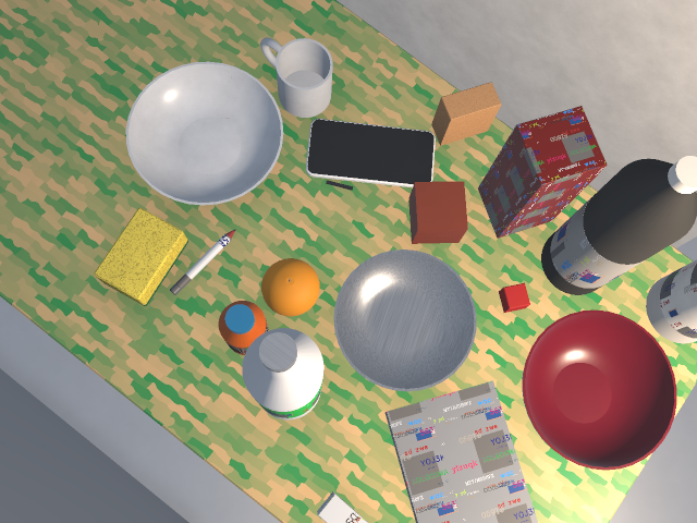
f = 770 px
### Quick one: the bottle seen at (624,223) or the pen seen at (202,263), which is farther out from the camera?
My answer is the pen.

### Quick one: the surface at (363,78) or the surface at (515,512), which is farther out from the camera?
My answer is the surface at (363,78).

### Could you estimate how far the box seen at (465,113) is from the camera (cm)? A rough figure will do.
The camera is 92 cm from the box seen at (465,113).

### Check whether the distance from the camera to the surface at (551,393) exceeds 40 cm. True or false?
True.

